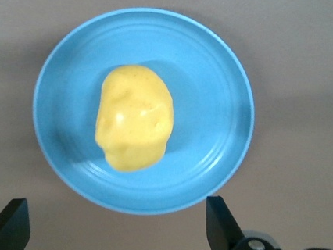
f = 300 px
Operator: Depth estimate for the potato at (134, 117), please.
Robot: Roughly 239 millimeters.
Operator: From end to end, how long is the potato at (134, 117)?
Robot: Roughly 91 millimeters.
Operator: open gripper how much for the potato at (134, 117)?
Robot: Roughly 63 millimeters.
